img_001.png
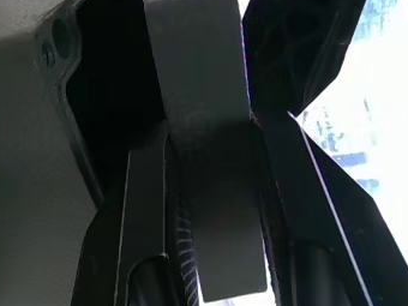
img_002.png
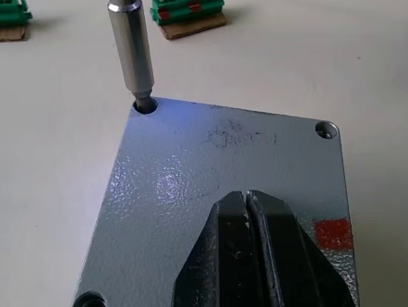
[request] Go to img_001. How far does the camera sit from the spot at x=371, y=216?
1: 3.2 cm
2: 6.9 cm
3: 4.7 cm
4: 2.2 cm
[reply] 2
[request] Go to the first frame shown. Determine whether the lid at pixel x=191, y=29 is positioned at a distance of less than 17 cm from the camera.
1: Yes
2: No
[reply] 1
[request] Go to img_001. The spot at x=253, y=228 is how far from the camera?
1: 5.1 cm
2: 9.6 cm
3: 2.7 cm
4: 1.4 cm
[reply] 2
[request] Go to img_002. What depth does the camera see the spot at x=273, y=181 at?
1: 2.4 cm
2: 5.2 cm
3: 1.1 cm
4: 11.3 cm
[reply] 4
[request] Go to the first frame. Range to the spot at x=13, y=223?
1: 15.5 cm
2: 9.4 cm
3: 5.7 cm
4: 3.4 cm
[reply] 2
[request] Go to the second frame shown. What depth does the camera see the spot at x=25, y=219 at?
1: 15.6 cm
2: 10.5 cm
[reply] 1
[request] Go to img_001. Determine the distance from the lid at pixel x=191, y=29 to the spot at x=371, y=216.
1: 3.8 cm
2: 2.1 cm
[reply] 1
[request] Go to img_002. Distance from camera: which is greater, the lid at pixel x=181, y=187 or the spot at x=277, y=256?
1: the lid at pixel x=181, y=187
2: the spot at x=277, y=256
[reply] 1
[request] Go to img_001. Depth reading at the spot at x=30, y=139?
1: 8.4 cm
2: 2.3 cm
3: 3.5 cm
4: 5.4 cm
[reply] 1
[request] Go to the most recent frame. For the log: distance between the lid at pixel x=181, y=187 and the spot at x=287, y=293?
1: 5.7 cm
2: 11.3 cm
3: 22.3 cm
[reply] 1
